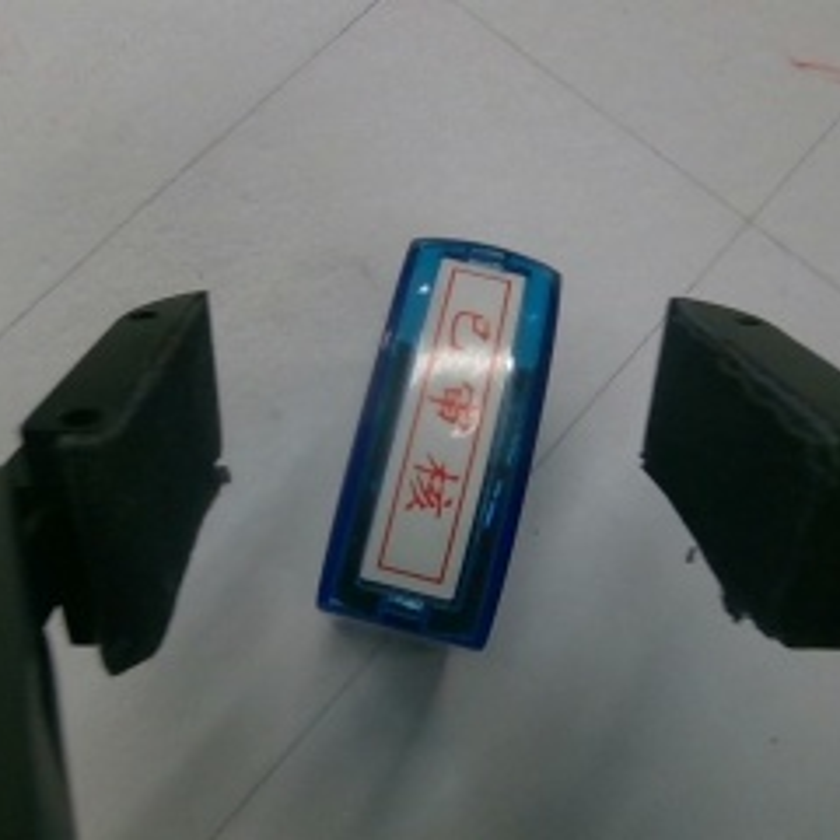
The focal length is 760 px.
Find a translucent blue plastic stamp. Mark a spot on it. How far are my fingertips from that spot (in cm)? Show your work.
Where the fingertips would meet: pixel (418, 387), depth ≈ 10.8 cm
Translucent blue plastic stamp: pixel (449, 418), depth ≈ 8.1 cm
Ahead = object depth − fingertip depth = 8.1 − 10.8 = -2.7 cm
Right of the fingertips ≈ 0.2 cm
Down from the fingertips ≈ 0.4 cm
Distance = √(ahead² + right² + down²) = √((-2.7)² + 0.2² + 0.4²) = 2.7 cm
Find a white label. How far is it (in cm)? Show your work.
Location: (463, 344)
Opposite edges: (405, 590), (485, 270)
Size in pixels = √((485 − 405)² + (590 − 270)²) = 330 px
Actual size ≈ 3.7 cm
Distance from the camera = focal length × actual size / size in pixels = 760 × 3.7 / 330 = 8.5 cm
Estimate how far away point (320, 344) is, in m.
0.144
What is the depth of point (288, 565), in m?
0.133
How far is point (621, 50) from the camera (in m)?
0.162
